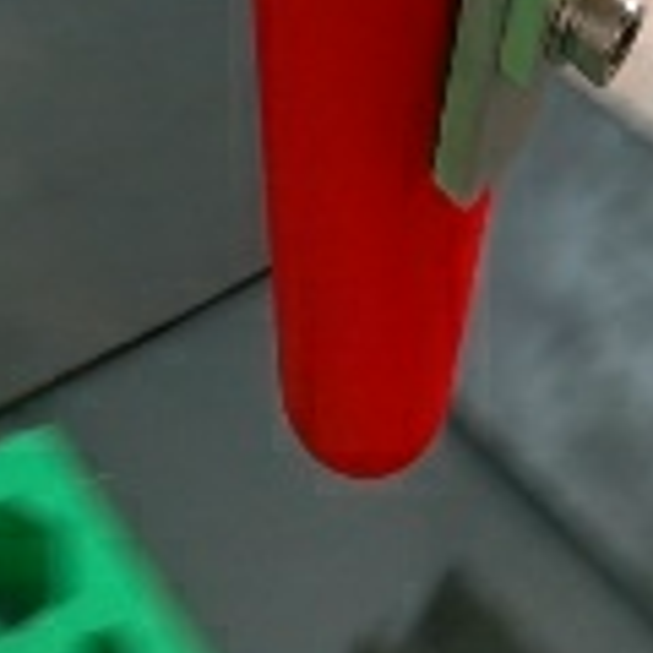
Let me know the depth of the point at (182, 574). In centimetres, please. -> 43.8 centimetres.
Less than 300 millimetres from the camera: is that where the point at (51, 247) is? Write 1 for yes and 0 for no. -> 0
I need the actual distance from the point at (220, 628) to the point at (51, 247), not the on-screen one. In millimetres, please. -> 183 millimetres.
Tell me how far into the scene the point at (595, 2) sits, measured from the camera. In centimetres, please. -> 10.3 centimetres.
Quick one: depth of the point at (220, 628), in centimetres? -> 42.7 centimetres.
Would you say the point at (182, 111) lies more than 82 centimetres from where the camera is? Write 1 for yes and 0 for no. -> 0
